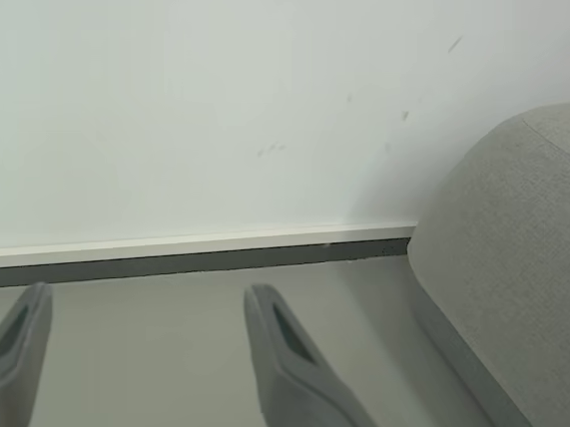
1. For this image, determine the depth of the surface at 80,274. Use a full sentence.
Looking through the camera, the surface at 80,274 is about 662 mm away.
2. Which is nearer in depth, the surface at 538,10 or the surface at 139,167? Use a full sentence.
Of the surface at 538,10 and the surface at 139,167, nearest the camera position is the surface at 139,167.
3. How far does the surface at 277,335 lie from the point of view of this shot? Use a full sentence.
In this image, the depth of the surface at 277,335 is roughly 97 mm.
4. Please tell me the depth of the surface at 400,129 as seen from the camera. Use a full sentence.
The camera is separated from the surface at 400,129 by 739 mm.
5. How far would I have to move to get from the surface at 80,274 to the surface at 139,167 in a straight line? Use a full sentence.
A straight line from the surface at 80,274 to the surface at 139,167 would be 193 mm long.
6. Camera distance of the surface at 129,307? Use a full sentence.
The depth of the surface at 129,307 is 657 mm.
